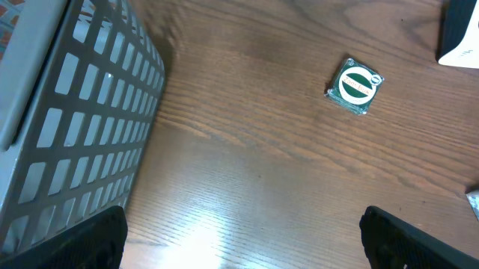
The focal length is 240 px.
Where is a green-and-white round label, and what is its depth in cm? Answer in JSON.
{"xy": [358, 83], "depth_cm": 35.7}
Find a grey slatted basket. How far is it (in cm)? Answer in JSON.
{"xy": [70, 159], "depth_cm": 18.6}
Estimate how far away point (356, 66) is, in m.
0.358
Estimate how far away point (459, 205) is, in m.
0.371
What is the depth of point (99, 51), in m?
0.189
